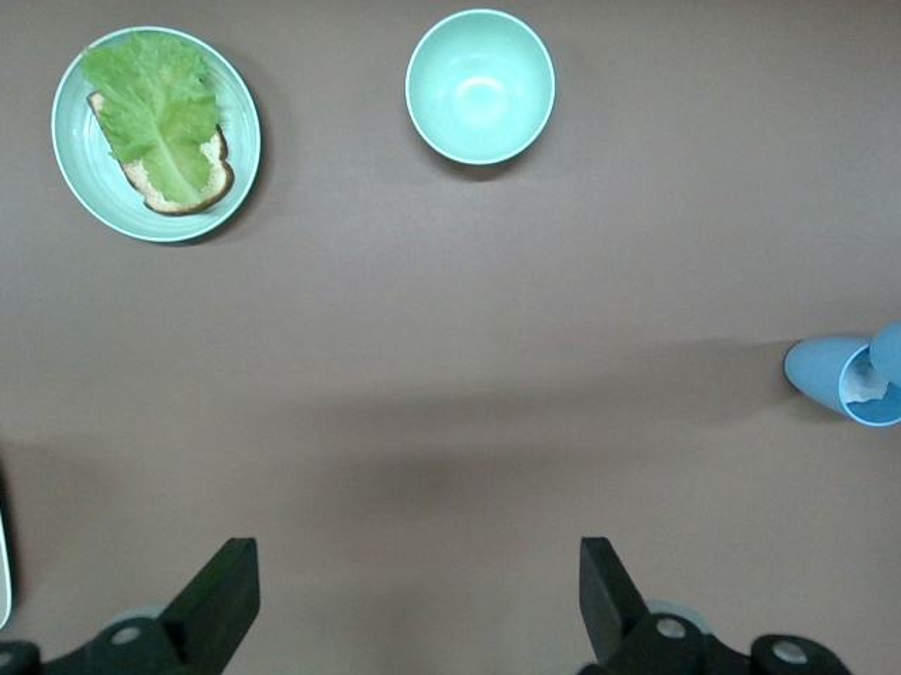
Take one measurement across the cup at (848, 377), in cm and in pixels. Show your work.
Real size ≈ 6.7 cm
Endpoints: (833, 408), (866, 340)
Size in pixels = √((866 - 833)² + (408 - 340)²) = 76 px
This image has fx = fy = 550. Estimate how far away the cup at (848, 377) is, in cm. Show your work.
Depth = focal length · real size / size in pixels = 550 · 6.7 / 76 = 48.5 cm
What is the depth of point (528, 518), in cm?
60.1
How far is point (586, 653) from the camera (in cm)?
62.4
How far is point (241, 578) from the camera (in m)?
0.14
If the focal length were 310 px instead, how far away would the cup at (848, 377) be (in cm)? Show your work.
Depth = focal length · real size / size in pixels = 310 · 6.7 / 76 = 27.3 cm
